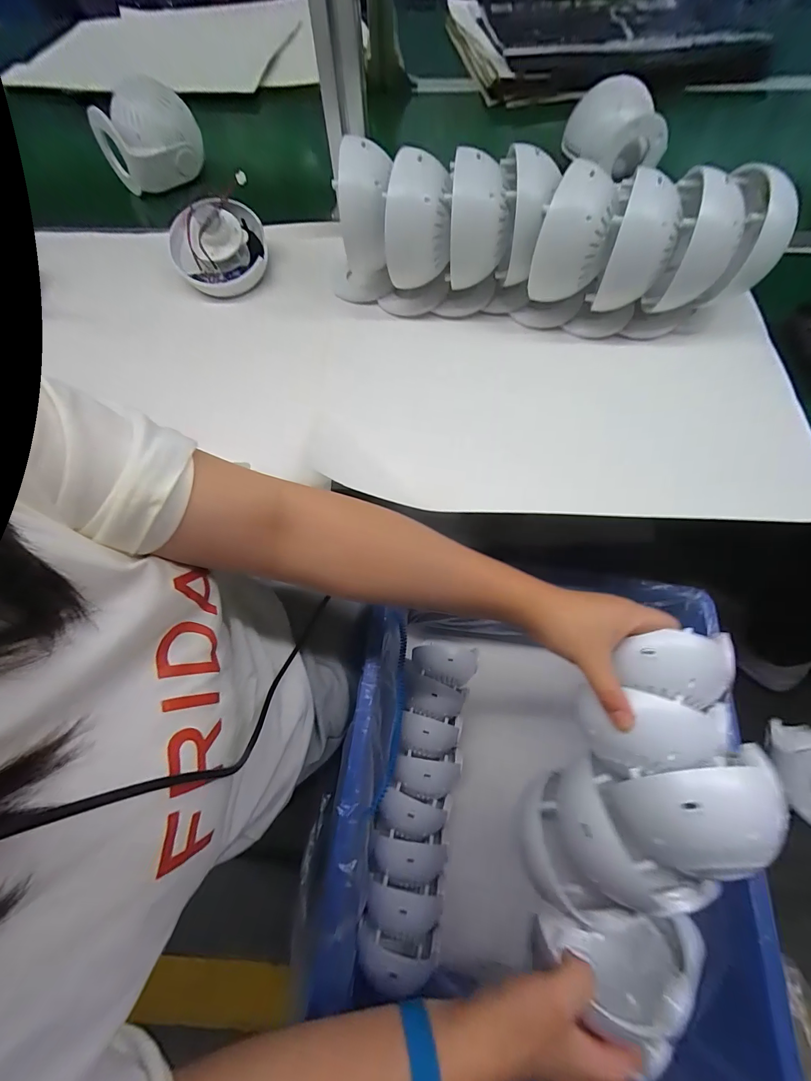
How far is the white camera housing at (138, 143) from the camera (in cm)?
56.1
